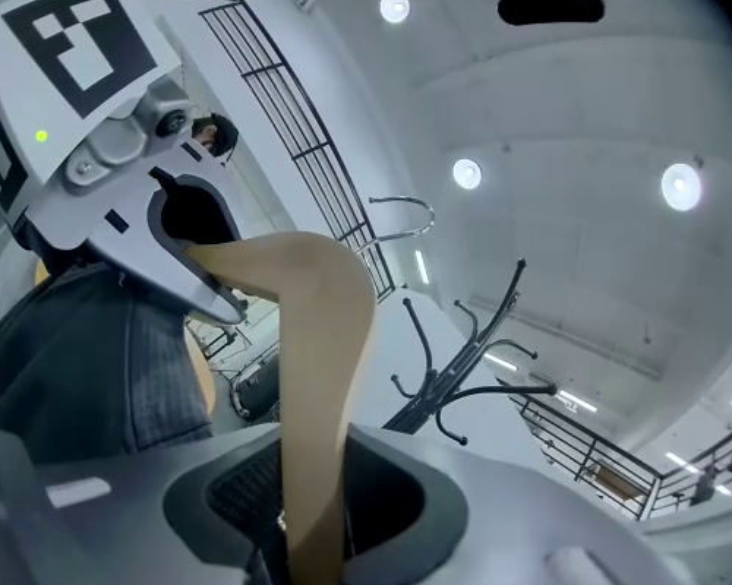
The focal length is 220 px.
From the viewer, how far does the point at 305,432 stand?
8.5 cm

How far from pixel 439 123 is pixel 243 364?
5410mm

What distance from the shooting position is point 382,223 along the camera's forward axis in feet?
14.272

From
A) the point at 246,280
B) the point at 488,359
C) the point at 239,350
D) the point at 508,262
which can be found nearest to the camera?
the point at 246,280

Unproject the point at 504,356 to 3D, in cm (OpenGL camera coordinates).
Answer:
(414.9, -177.9, -603.0)

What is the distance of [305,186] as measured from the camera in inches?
127.10

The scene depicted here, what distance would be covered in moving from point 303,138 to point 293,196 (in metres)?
0.965

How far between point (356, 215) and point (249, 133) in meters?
2.147

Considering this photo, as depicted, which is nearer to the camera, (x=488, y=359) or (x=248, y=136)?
(x=248, y=136)

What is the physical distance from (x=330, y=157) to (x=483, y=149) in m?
2.649

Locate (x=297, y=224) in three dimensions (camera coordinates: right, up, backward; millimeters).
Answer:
(-1045, 1093, -3326)

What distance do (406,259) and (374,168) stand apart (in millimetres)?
2061

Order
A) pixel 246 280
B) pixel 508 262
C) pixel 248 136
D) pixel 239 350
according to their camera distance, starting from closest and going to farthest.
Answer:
pixel 246 280, pixel 248 136, pixel 239 350, pixel 508 262

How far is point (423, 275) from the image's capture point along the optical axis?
218.21 inches

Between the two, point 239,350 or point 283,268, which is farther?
point 239,350

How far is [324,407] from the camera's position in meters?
0.090

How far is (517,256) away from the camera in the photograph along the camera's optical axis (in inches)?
174.71

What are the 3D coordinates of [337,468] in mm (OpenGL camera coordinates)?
(-10, -79, -81)

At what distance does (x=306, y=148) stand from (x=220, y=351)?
147.16 inches

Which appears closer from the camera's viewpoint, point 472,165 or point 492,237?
point 472,165

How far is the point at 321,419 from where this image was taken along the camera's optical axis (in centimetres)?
8.8

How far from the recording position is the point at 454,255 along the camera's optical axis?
5.152 metres

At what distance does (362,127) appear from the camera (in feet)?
11.736
